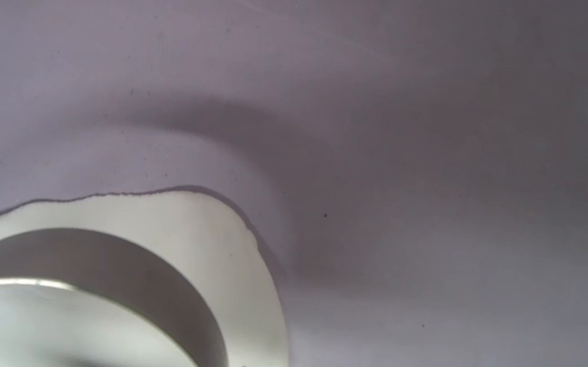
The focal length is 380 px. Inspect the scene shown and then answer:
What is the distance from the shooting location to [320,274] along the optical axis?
14.1 cm

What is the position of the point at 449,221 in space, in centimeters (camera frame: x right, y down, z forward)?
(5.3, 1.2, 14.9)

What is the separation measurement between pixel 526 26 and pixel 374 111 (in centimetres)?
5.9

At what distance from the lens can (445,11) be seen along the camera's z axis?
0.465 feet

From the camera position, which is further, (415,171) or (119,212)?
(415,171)

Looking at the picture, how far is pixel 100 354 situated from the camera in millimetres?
122

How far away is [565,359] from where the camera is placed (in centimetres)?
16.1

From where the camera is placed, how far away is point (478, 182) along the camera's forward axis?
14.9cm

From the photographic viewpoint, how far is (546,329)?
0.159m

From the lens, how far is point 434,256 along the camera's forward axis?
0.149 meters

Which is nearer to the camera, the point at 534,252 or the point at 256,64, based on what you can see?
the point at 256,64

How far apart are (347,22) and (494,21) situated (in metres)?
0.051

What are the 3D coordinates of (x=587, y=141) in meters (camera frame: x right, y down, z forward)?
(0.102, -0.014, 0.156)

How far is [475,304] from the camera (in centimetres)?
15.3

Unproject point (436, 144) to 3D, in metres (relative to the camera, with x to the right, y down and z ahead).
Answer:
(0.048, -0.013, 0.145)

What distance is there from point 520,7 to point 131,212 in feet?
0.492

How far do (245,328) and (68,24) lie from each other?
115 millimetres

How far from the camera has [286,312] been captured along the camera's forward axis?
0.139m

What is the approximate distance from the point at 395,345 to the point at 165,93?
117 millimetres

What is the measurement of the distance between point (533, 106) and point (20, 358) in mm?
195

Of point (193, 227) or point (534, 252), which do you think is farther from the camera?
point (534, 252)
